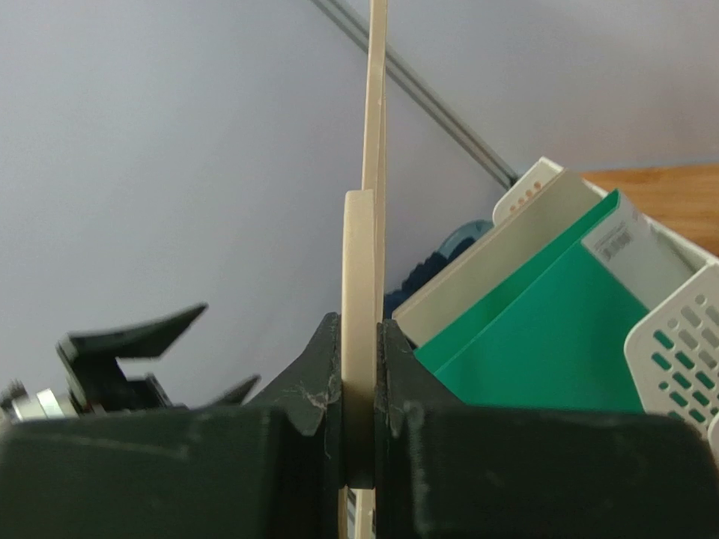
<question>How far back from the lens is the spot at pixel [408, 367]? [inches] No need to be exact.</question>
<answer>4</answer>
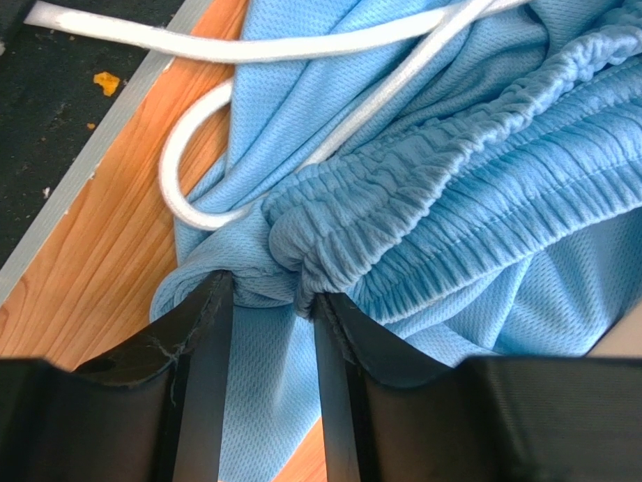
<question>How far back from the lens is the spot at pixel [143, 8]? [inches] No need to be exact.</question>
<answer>4</answer>
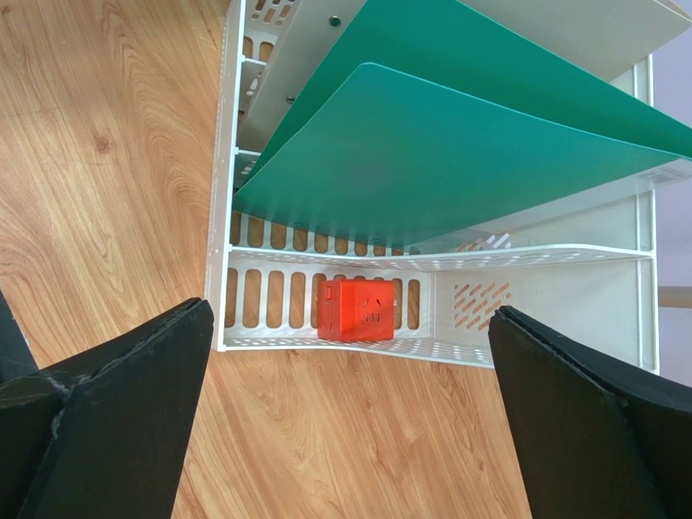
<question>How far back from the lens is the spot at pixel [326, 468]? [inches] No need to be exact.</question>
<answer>19</answer>
